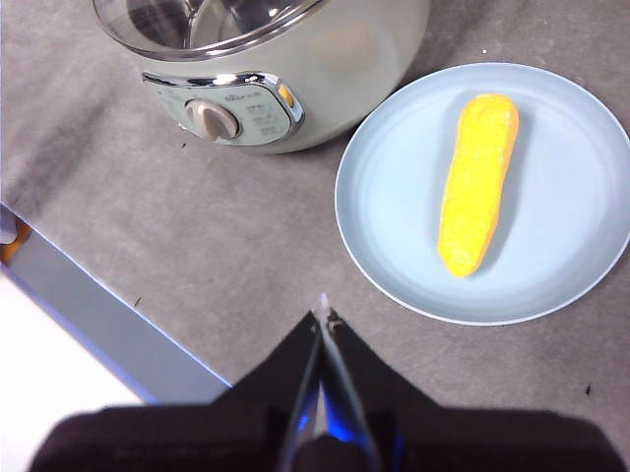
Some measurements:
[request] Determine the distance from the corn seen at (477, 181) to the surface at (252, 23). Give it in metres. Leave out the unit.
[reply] 0.272
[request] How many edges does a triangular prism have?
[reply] Nine
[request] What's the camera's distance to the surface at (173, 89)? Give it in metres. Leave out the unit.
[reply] 0.317
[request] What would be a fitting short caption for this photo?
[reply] Toy corn beside an electric cooker
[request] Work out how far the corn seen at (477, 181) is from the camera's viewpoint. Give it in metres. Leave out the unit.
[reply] 0.297
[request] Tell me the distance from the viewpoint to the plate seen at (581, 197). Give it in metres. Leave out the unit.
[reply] 0.305
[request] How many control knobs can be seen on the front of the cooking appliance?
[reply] One
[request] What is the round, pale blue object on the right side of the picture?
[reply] A plate
